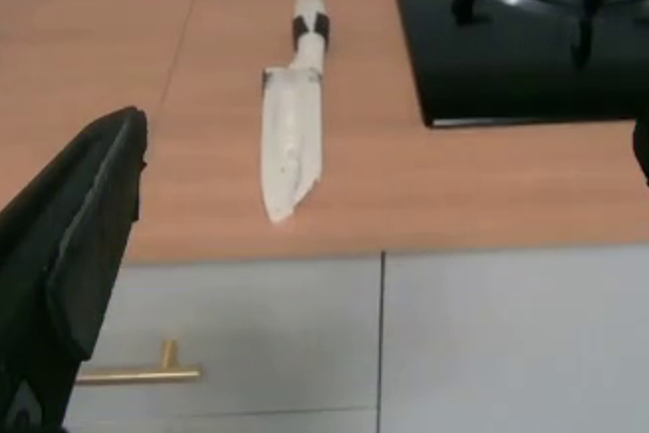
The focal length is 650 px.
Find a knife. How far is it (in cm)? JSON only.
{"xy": [290, 132], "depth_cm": 43.4}
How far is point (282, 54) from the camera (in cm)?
51.5
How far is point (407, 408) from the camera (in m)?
0.564
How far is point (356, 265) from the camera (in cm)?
43.4
